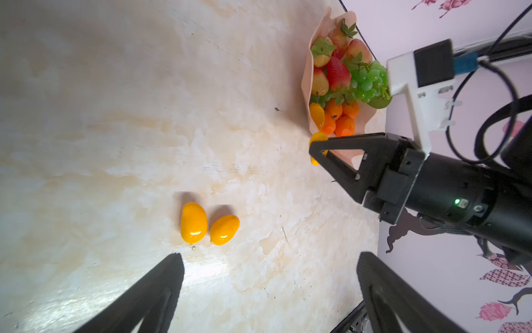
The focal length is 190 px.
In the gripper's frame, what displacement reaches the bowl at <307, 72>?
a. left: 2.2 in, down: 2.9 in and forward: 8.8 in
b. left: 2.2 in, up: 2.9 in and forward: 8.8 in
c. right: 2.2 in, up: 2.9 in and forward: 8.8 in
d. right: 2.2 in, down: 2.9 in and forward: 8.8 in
c.
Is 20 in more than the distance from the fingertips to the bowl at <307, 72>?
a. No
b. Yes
b.
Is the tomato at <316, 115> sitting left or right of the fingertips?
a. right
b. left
a.
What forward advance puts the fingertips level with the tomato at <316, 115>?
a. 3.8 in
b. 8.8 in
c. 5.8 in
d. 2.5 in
b.
